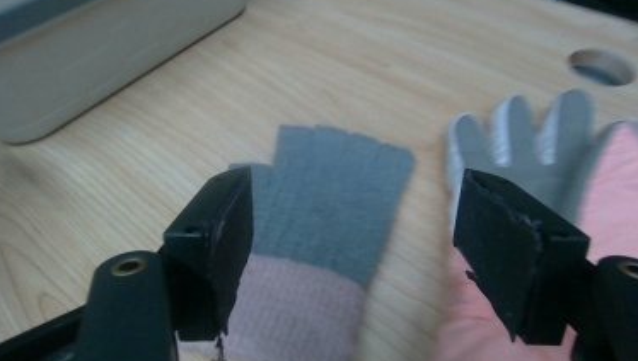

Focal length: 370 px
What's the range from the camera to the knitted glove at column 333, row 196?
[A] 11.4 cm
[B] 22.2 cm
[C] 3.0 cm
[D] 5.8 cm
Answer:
B
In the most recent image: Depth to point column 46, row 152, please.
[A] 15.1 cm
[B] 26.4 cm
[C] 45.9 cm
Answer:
B
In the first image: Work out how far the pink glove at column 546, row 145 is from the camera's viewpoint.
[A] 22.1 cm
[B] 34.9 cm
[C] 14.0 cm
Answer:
A
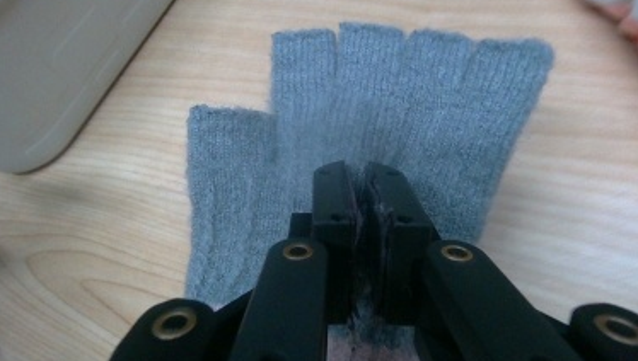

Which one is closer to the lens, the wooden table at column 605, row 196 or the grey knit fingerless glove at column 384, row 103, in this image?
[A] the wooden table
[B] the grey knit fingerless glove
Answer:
B
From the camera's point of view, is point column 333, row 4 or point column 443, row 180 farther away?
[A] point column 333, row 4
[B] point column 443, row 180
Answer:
A
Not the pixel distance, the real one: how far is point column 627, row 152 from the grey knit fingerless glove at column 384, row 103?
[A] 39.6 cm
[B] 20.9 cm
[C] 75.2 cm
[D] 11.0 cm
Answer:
D
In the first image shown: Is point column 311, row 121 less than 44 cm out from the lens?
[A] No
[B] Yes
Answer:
B
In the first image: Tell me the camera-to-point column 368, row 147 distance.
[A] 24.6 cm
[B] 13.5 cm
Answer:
A
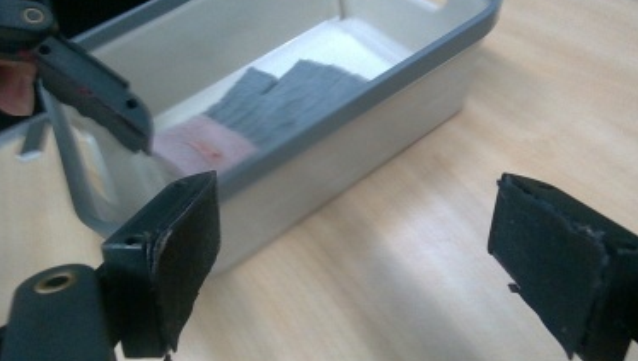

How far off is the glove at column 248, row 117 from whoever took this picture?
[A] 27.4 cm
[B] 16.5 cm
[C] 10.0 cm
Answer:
A
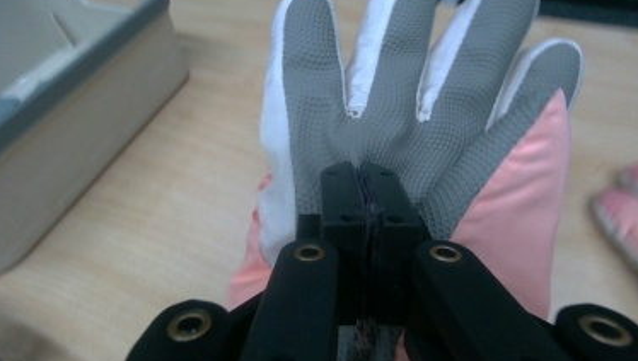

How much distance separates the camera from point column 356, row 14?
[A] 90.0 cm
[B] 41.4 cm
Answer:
B
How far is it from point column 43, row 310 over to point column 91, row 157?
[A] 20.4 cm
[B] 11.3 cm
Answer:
B
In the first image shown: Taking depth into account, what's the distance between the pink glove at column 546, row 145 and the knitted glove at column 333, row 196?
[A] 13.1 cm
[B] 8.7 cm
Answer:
A
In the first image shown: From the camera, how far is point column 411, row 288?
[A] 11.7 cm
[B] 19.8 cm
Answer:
B
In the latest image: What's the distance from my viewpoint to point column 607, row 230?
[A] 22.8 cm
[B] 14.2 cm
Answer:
A
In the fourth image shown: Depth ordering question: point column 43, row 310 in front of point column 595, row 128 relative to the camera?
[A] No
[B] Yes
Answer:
B
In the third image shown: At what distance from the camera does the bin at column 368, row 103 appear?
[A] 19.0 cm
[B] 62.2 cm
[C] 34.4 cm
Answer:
A
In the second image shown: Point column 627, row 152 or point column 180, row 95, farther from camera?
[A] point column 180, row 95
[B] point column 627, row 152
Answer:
A
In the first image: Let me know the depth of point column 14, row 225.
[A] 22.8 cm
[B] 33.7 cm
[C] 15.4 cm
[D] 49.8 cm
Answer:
A
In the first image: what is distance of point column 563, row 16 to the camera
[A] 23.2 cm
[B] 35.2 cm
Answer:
B
